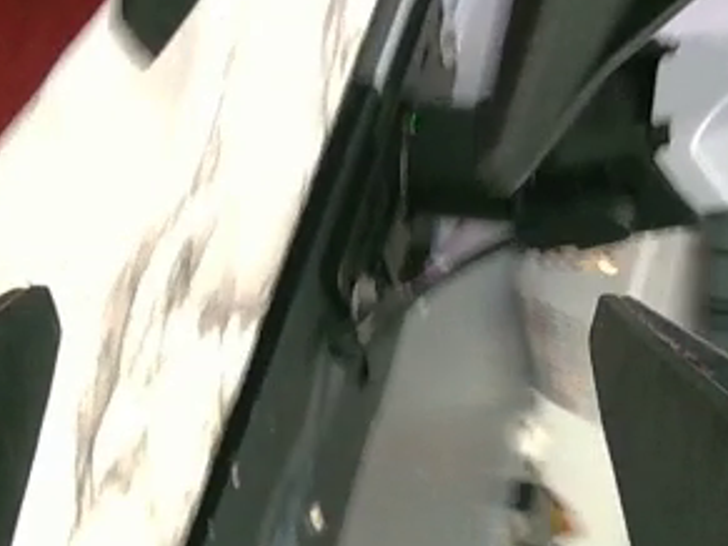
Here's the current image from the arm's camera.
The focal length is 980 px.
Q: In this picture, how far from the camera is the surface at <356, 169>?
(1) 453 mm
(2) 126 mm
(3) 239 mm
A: 1
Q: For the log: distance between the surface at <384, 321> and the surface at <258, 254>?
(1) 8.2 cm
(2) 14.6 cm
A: 2
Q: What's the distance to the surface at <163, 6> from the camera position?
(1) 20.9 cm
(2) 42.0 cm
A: 1
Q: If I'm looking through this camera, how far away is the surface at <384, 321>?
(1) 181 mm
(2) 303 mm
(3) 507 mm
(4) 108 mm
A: 3
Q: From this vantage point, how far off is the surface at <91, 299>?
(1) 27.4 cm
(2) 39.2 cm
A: 1
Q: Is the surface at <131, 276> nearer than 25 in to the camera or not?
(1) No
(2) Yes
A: 2
